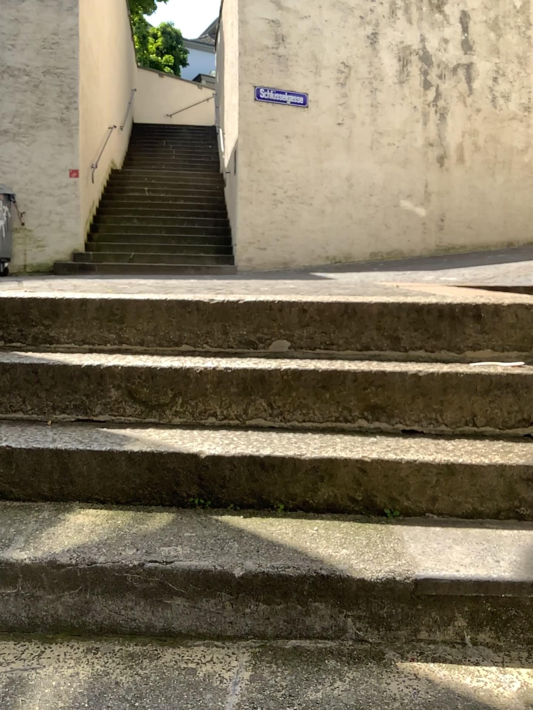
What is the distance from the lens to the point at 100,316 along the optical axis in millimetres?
2021

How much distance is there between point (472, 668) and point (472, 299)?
1.12 m

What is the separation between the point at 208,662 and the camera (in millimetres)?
1141

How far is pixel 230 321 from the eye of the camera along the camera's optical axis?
198cm

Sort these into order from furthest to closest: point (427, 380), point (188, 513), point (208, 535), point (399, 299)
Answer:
1. point (399, 299)
2. point (427, 380)
3. point (188, 513)
4. point (208, 535)

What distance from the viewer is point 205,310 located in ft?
6.52

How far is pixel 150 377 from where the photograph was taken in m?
1.76

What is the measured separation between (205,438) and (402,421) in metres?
0.56

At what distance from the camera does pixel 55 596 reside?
1234mm

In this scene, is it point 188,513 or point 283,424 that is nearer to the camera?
point 188,513

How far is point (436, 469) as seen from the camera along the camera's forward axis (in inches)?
57.0

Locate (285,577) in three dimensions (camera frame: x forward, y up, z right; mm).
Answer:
(1201, -451, 37)

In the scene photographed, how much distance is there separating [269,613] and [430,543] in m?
0.38

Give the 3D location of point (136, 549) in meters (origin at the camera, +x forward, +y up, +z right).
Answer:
(1.27, -0.42, -0.28)

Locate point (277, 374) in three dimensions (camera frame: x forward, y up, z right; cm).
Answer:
(173, -6, 3)

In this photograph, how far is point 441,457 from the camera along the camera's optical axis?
4.79ft

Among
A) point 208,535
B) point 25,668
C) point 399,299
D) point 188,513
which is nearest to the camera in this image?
point 25,668

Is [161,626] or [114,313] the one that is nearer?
[161,626]

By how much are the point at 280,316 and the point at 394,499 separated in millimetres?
743

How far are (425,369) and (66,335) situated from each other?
1.18 metres

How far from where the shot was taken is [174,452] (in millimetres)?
1489

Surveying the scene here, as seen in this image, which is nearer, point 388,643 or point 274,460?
point 388,643

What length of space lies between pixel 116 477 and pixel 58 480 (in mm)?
152
